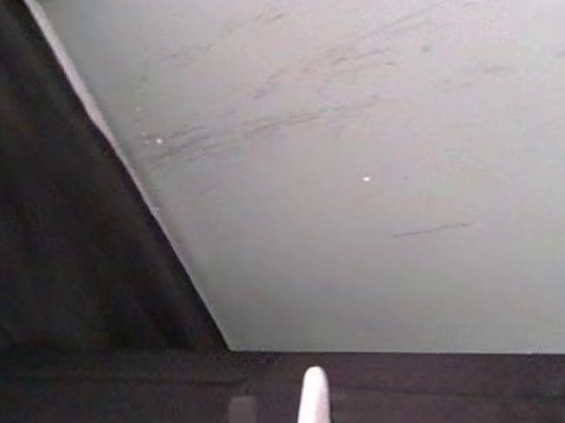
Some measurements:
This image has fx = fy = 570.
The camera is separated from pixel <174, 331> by 101.2 centimetres.
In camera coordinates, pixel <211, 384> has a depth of 54.0 centimetres.
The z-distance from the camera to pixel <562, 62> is 58.1 centimetres.
